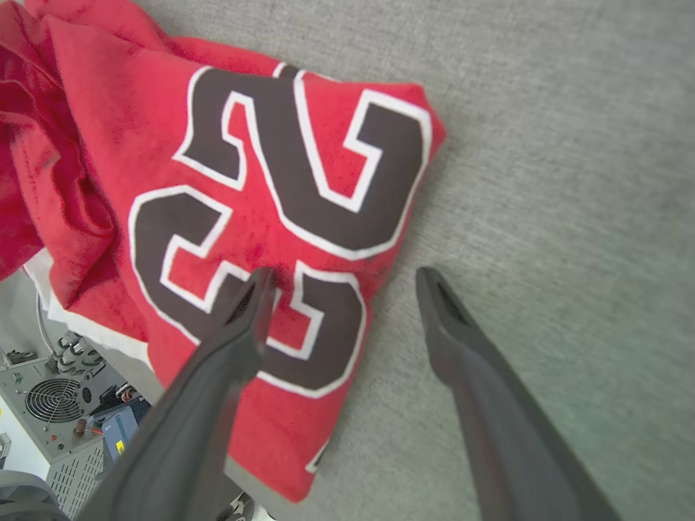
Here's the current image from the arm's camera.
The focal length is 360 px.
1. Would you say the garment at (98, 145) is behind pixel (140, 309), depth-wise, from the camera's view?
Nope
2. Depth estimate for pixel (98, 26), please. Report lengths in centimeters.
I'd estimate 13.4 centimeters.
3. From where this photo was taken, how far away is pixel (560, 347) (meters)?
0.101 meters or so.
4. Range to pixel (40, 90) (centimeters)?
Somewhere near 13.2 centimeters.
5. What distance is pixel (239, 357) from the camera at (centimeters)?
Roughly 7.9 centimeters.
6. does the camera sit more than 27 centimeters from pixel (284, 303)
Nope
